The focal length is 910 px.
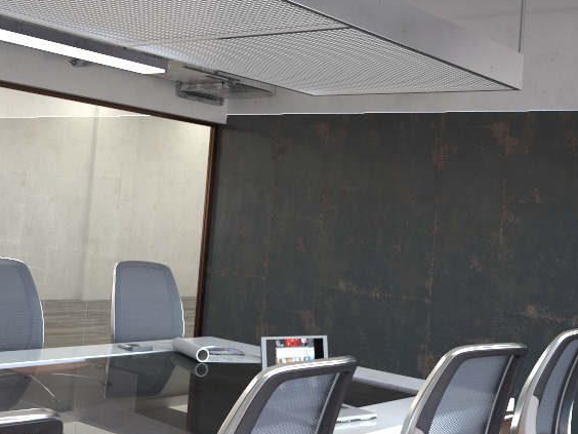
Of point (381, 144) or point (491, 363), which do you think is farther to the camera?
point (381, 144)

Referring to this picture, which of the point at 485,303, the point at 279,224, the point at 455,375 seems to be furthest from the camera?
the point at 279,224

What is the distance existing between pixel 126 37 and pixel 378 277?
14.9 feet

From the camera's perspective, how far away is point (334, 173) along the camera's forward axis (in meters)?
8.70

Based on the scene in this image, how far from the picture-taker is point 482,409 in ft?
10.4

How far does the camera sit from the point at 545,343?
293 inches

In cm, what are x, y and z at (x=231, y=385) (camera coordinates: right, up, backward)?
(-26, -74, -404)

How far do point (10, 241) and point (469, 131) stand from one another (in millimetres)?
4027

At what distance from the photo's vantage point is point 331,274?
8.67 meters

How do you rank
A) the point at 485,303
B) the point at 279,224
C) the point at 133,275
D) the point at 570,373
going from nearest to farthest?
the point at 570,373 < the point at 133,275 < the point at 485,303 < the point at 279,224

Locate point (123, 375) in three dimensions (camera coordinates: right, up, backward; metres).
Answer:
(-0.74, -0.70, -4.03)

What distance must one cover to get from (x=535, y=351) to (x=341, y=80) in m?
3.35

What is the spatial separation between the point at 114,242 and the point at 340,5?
213 inches

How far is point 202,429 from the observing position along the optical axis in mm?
3177

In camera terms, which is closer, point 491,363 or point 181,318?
point 491,363

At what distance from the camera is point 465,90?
518 centimetres

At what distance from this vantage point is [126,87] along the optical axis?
27.4ft

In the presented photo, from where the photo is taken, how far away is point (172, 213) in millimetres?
9151

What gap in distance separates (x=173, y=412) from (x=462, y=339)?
16.0 feet

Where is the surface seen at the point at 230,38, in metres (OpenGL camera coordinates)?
(-0.27, 0.81, -4.10)

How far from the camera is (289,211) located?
8.99 meters

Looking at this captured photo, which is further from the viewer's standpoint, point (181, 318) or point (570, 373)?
point (181, 318)

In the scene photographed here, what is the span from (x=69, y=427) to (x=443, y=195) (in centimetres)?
550
